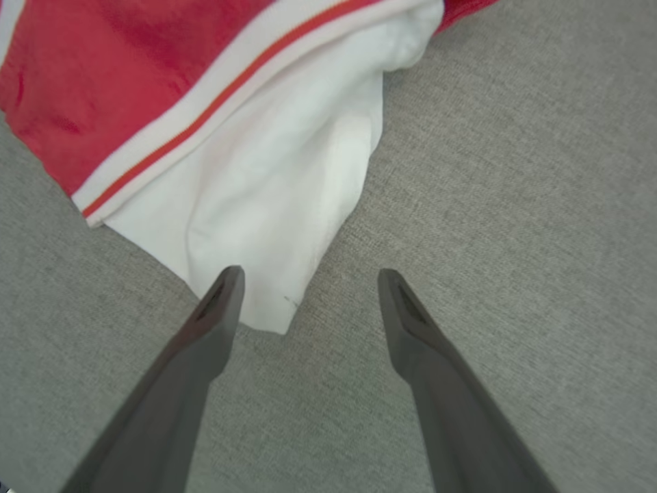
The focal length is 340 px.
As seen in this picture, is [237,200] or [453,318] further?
[453,318]

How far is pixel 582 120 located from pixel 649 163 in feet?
0.118

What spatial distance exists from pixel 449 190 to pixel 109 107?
142 millimetres

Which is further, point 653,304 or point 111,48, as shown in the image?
point 653,304

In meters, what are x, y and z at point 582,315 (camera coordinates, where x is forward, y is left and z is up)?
(0.143, -0.104, -0.028)

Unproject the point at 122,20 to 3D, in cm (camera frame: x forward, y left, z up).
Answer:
(11.4, 7.6, 8.4)

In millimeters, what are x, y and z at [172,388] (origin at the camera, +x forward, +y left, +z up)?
(63, 31, -28)

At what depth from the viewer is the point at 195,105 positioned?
0.125 metres

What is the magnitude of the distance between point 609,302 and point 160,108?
0.199 metres

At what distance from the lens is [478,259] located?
14.1cm

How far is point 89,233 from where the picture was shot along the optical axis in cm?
13.3

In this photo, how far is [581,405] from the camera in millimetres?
141

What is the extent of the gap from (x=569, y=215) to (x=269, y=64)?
0.134 meters

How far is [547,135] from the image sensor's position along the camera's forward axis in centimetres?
14.8

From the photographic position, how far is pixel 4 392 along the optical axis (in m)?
0.135

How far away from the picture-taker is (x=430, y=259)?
0.140 meters

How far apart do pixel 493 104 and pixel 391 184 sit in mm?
57

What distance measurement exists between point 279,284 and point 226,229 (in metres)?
0.028

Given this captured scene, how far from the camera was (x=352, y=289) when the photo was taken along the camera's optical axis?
137 millimetres

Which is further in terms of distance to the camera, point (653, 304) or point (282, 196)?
point (653, 304)

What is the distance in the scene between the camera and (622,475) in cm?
14.1
